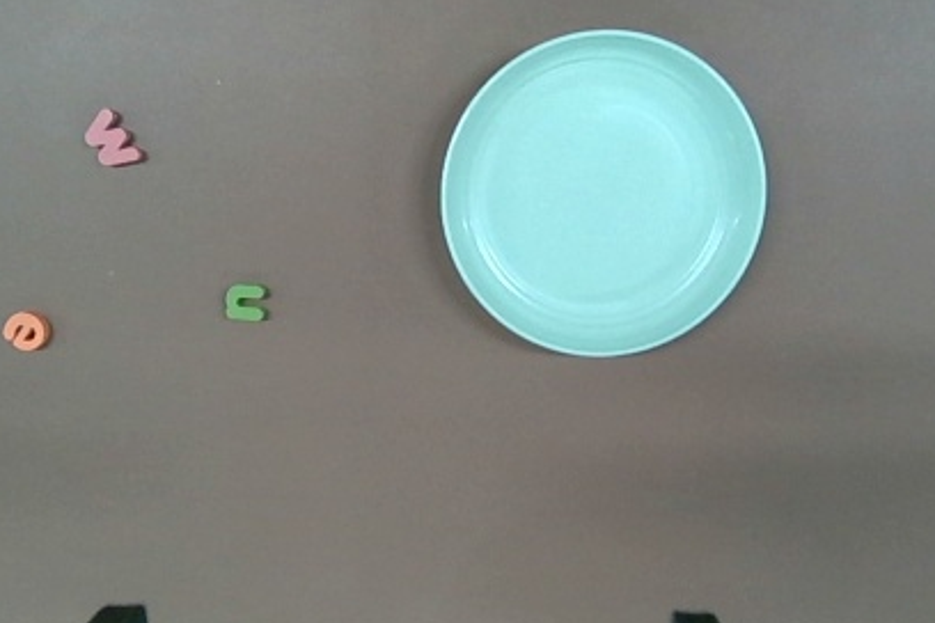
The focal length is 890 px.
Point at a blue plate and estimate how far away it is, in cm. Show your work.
Location: (603, 163)
Endpoints: (602, 30), (602, 356)
Size in the image = 356 - 30 = 326 px
True size ≈ 19.8 cm
Distance = focal length * true size / size in the image = 890 * 19.8 / 326 = 54.1 cm
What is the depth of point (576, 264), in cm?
56.5
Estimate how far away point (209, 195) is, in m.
0.563
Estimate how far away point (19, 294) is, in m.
0.575
